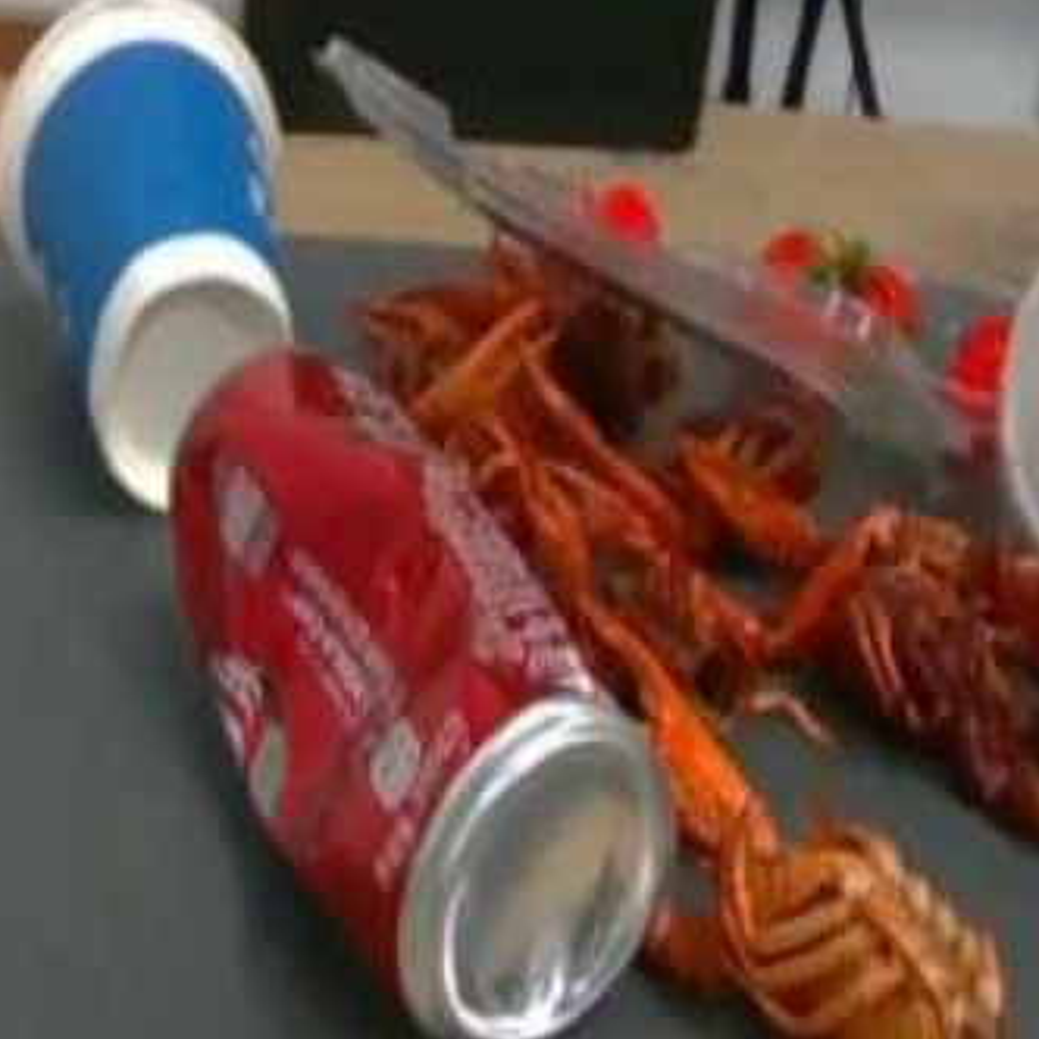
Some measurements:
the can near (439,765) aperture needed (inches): 2.7
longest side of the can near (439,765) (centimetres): 13.8
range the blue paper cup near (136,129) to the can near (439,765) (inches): 9.1
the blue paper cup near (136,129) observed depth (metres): 0.436
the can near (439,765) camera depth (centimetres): 25.7
